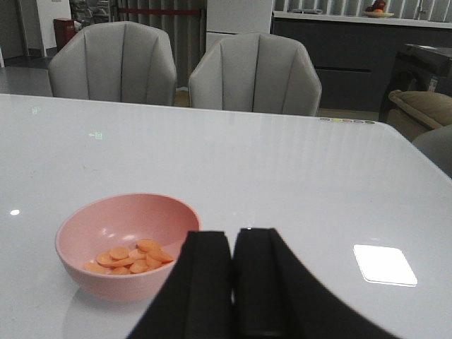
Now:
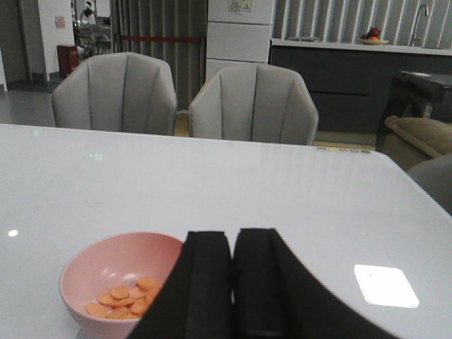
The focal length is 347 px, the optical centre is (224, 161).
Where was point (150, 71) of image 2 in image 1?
[148, 40]
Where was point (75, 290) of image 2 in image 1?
[72, 249]
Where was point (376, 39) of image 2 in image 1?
[381, 12]
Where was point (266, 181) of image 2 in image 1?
[268, 149]
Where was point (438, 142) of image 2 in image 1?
[443, 114]
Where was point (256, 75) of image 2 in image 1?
[258, 45]
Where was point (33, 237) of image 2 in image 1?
[30, 201]
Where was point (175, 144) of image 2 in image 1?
[175, 113]
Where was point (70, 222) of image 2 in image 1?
[67, 186]
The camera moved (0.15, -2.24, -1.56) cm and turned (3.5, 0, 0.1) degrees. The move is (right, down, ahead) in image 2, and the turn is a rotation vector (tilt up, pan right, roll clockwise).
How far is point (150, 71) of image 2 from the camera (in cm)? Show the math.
Same point in image 1: (148, 40)
Lens distortion: small
With the camera's turn undone = (148, 40) rotated by (-3.5, 0, -0.1) degrees = (149, 63)
Shift in y = 63 - 71 = -8 px, too small to triangulate
Estimated depth ~ 137.8 cm
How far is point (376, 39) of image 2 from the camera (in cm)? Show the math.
Same point in image 1: (381, 12)
Lens distortion: small
With the camera's turn undone = (381, 12) rotated by (-3.5, 0, -0.1) degrees = (377, 36)
Shift in y = 36 - 39 = -3 px, too small to triangulate
Estimated depth ~ 310.3 cm
